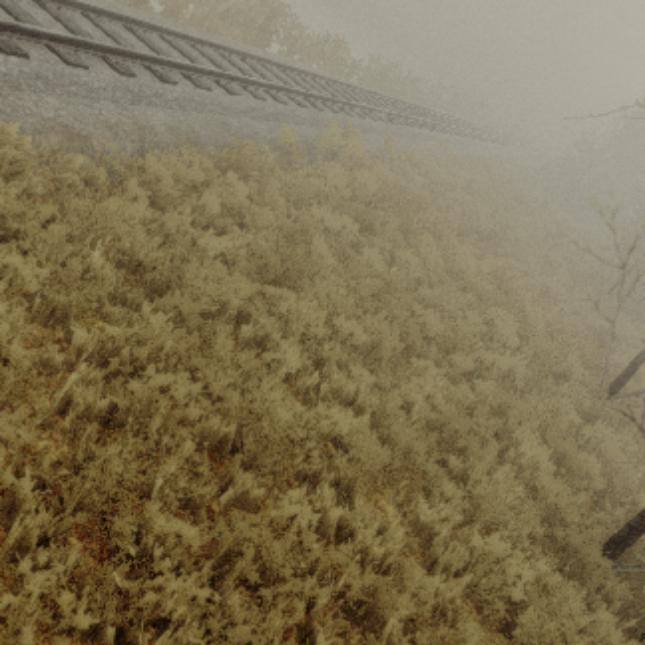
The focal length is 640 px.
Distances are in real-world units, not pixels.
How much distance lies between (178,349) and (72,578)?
193 centimetres

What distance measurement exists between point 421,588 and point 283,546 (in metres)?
1.29

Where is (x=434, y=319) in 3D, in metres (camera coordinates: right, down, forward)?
(1.66, -0.10, 9.28)

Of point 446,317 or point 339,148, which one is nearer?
point 446,317

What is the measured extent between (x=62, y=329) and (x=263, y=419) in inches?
76.6

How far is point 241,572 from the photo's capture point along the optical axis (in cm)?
458

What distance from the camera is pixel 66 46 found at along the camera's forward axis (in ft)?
28.6

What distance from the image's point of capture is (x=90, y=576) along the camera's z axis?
14.2ft

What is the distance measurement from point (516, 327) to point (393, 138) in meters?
8.61

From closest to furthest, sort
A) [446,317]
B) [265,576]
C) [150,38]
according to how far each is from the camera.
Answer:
1. [265,576]
2. [446,317]
3. [150,38]

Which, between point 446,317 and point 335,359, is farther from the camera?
point 446,317

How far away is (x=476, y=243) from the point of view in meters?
15.3

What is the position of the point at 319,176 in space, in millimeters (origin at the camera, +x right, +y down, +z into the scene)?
(-37, -3105, 12998)

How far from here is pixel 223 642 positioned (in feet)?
13.2

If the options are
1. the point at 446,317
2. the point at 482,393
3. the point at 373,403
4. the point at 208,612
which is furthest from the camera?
the point at 446,317

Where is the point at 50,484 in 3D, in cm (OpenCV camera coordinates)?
(-174, 100, 447)

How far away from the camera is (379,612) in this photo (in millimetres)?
5026

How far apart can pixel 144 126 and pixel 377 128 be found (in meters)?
11.1

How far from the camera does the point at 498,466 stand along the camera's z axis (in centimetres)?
747

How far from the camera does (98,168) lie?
291 inches

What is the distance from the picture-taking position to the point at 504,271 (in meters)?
14.2

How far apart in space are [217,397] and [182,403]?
0.82m

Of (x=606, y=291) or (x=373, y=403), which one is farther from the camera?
(x=606, y=291)
